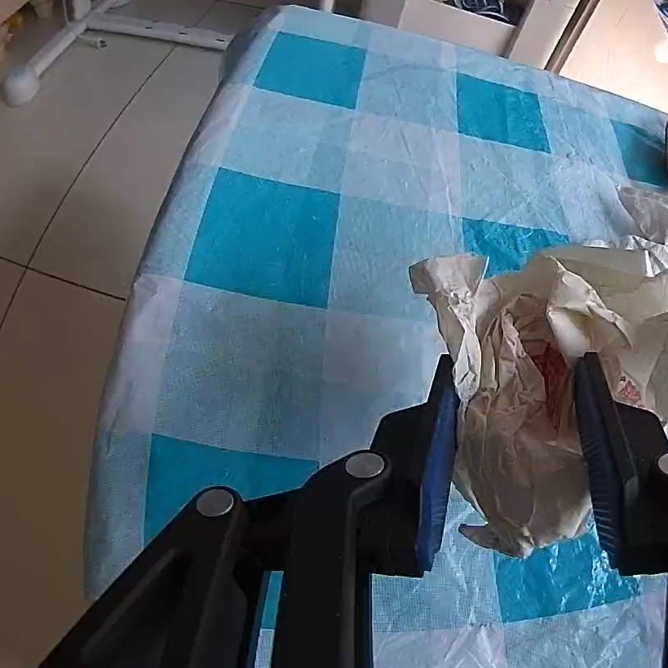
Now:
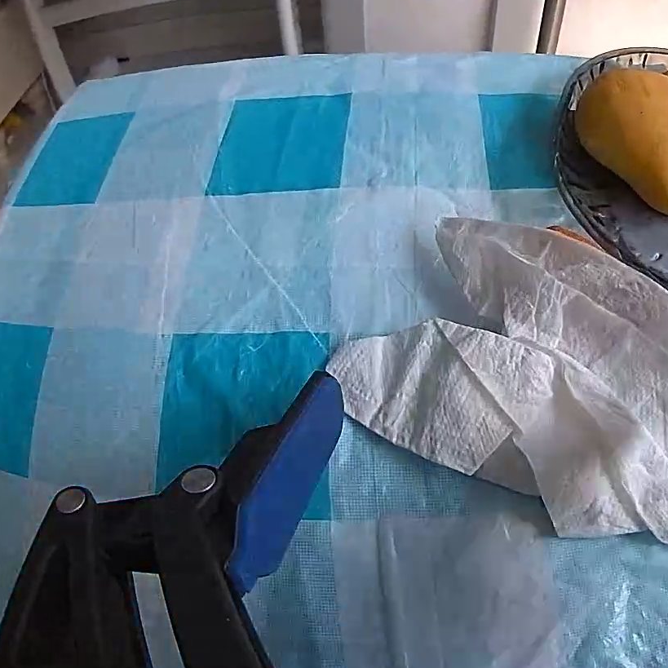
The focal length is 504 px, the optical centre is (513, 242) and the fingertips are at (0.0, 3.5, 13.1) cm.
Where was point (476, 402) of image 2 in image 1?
[662, 276]
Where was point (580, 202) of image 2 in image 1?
out of view
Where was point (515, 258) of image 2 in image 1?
out of view
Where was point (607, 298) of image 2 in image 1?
out of view
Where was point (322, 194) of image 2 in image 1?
[542, 155]
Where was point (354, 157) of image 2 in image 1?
[553, 137]
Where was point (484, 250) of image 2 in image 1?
[652, 207]
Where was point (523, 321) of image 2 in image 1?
out of view
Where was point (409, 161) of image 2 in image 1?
[585, 150]
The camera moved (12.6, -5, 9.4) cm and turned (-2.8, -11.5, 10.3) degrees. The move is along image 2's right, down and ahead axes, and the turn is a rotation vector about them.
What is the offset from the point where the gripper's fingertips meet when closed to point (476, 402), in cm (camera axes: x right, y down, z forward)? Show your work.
Match in image 1: (662, 276)
Lens distortion: small
With the camera's turn undone = (662, 276) rotated by (2.8, 11.5, -10.3) degrees = (782, 214)
Disparity in x = 782 − 476 = 306 px
Pixels from centre = 782 − 513 = 269 px
Depth = (focal length × move right − pixels from centre × move ahead) / disparity = (504 × 12.6 − 269 × 9.4) / 306 = (6350.4 − 2528.6) / 306 = 3821.8 / 306 = 12.5 cm
Right of the camera ≈ -1.0 cm
Down from the camera ≈ 4.1 cm
From the fingertips = (right, down, depth) − fingertips = (-1.0, 4.1, 12.5) − (0.0, 3.5, 13.1) = (-1.0, 0.6, -0.6) cm
Between the fingers? yes
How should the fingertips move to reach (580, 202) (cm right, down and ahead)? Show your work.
Match in image 1: out of view, so can't triangulate
Depth by eye ≈ 17.2 cm
Right of the camera = (x − centre x) × depth / focal length = (580 − 513) × 17.2 / 504 = 2.3 cm
Down from the camera = (y − centre y) × depth / focal length = (202 − 242) × 17.2 / 504 = -1.4 cm
From the fingertips = (right, down, depth) − fingertips = (2.3, -1.4, 17.2) − (0.0, 3.5, 13.1) = (2.3, -4.9, 4.1) cm
Between the fingers? no
